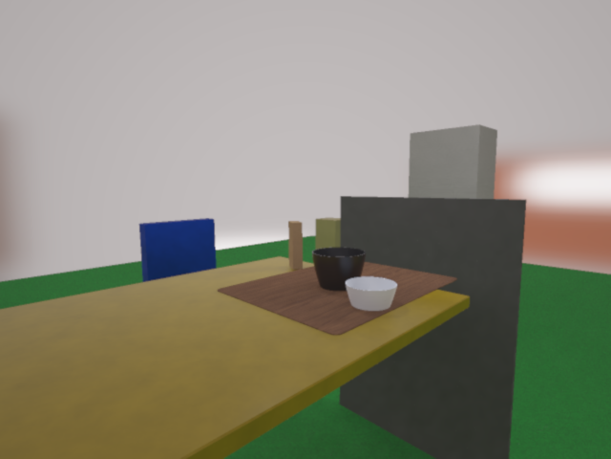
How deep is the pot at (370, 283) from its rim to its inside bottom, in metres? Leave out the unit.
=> 0.044
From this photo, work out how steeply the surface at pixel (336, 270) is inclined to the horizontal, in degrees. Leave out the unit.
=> 79
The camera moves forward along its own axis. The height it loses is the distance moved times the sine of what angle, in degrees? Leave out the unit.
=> 7
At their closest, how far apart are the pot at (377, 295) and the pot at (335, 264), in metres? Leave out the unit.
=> 0.037
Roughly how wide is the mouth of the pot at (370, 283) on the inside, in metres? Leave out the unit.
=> 0.106
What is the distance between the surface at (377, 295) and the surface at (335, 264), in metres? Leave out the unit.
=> 0.154
